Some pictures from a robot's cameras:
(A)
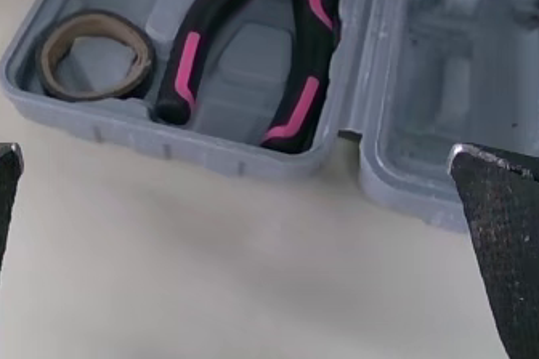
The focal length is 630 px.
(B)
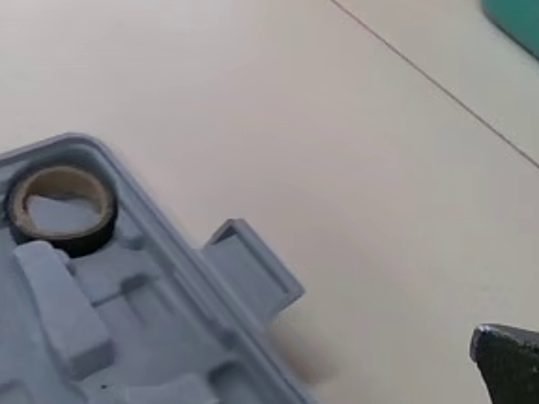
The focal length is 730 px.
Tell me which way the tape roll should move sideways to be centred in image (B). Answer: right
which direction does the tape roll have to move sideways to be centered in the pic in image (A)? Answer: right
